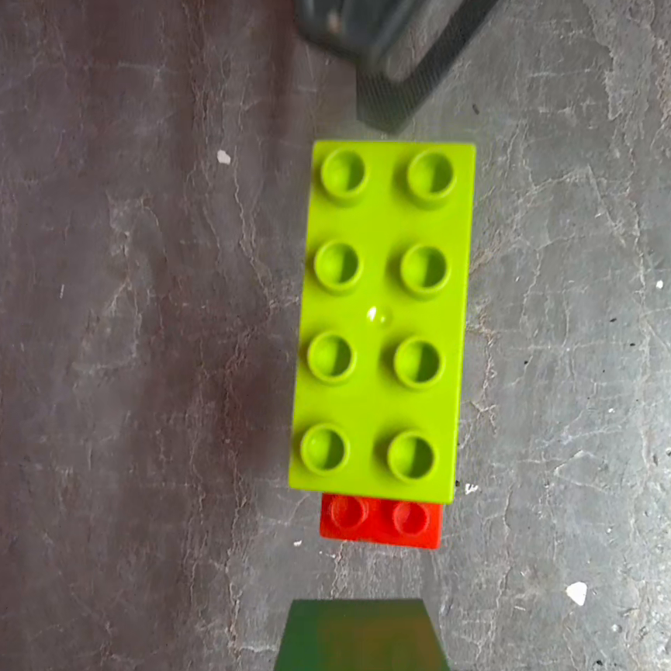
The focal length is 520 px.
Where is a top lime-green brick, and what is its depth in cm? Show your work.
Position in the image: (390, 193)
Opposite edges: (301, 312), (464, 324)
Apparent span = √((464 − 301)² + (324 − 312)²) = 163 px
Real span ≈ 3.1 cm
Distance = focal length × real span ÷ apparent span = 520 × 3.1 ÷ 163 = 9.9 cm
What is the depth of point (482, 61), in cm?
23.4
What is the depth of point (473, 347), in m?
0.230
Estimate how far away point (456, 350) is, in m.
0.096
